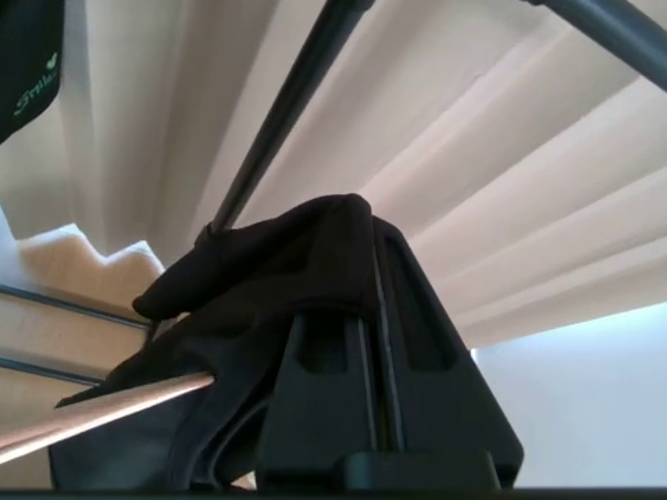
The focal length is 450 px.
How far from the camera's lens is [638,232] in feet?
2.49

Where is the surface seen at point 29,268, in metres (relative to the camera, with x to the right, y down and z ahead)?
(-0.713, 0.044, 1.042)

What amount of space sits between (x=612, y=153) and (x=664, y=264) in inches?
13.92

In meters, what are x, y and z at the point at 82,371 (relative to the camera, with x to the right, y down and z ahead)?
(-0.575, 0.279, 1.020)

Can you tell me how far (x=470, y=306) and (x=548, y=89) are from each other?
712 mm

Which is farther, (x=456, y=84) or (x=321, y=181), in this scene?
(x=321, y=181)

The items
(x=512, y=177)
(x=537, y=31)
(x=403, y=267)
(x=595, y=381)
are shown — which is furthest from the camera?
(x=595, y=381)

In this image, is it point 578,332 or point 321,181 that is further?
point 578,332

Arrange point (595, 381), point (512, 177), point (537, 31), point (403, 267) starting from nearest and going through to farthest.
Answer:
point (403, 267), point (537, 31), point (512, 177), point (595, 381)

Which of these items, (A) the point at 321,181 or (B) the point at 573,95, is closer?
(B) the point at 573,95

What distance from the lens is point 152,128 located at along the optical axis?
75.2cm

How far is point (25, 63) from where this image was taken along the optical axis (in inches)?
20.66

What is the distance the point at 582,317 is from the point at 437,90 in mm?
745

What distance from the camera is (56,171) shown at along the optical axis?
905 mm

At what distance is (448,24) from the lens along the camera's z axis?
1.565 ft

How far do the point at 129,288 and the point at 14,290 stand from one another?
0.24 m

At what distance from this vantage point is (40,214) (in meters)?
1.03

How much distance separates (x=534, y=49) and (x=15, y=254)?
44.38 inches

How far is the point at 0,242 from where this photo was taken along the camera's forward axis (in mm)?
1026

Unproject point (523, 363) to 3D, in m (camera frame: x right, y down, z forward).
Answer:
(0.463, 0.276, 1.106)

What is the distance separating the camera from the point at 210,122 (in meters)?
0.70

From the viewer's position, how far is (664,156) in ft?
1.96

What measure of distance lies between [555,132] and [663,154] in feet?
0.50
